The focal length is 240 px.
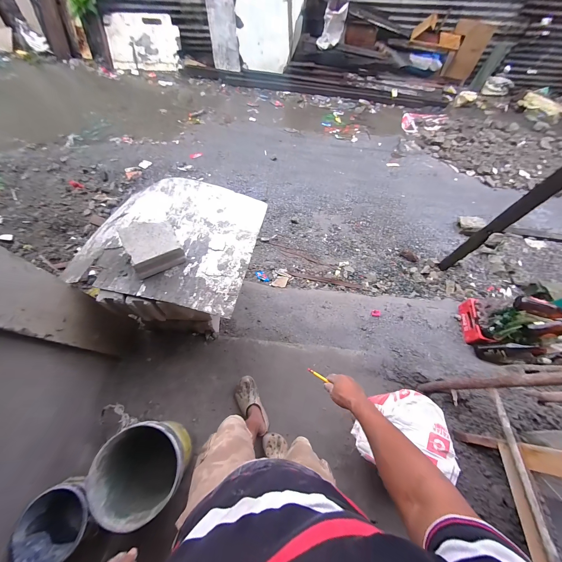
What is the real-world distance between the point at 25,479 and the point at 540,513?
187.1 cm

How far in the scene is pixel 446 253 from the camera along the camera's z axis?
2287 mm

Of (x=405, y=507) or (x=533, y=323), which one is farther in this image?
(x=533, y=323)

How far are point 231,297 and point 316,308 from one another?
32.22 inches

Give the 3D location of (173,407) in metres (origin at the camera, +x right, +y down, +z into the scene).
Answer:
(-0.584, 0.692, 1.287)

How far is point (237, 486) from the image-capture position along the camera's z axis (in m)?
0.341

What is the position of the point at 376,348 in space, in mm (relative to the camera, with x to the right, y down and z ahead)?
(606, 429, 1497)

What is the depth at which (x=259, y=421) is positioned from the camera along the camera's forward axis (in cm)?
120.7

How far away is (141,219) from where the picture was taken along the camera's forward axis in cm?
114.9

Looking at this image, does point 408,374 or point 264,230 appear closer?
point 408,374

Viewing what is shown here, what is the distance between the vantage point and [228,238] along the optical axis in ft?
3.817

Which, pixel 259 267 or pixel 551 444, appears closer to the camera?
pixel 551 444

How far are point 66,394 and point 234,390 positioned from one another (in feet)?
2.676

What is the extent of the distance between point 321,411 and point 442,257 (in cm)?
187.8

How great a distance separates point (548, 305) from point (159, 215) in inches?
88.94

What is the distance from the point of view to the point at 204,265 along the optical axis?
1.053 metres

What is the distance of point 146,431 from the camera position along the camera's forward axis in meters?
1.187

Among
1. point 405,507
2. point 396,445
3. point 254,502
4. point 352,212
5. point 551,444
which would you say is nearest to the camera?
point 254,502

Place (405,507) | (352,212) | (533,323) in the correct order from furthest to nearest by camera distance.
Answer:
(352,212) > (533,323) > (405,507)

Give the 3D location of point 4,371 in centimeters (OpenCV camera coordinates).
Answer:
(-107.2, 34.9, 91.5)

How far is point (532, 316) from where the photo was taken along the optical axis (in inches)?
57.80

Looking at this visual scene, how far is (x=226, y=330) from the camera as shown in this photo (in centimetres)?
156.7

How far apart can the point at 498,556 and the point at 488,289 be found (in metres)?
2.380
